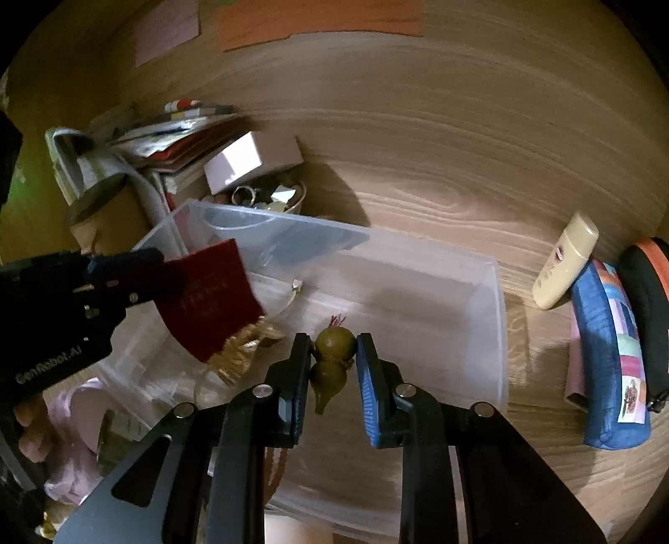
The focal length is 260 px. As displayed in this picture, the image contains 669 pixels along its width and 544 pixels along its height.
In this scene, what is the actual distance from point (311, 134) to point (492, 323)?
0.228m

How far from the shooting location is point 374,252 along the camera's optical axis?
17.2 centimetres

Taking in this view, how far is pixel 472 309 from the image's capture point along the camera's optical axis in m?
0.158

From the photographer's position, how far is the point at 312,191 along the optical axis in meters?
0.277

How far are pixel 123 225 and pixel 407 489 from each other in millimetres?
292

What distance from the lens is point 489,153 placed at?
0.175 metres

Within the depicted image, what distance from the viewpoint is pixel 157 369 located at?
17.2 centimetres

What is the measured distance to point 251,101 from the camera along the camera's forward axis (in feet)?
0.722

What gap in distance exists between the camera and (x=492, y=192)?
0.649ft

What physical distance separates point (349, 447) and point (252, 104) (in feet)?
1.046

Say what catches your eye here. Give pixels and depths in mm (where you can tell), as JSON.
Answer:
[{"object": "clear plastic container", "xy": [500, 331]}, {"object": "cream tube", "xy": [565, 260]}, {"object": "olive-green gourd charm", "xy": [333, 356], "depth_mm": 108}]

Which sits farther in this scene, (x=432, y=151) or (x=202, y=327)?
(x=432, y=151)

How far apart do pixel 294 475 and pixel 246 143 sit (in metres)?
0.246

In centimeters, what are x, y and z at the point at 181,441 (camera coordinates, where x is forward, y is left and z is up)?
(4.9, 3.9, -4.2)

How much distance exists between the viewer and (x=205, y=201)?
230 millimetres

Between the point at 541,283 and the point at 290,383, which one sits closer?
the point at 290,383

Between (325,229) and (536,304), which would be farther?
(536,304)

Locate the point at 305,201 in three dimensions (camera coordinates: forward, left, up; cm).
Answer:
(28.9, 2.9, 8.8)
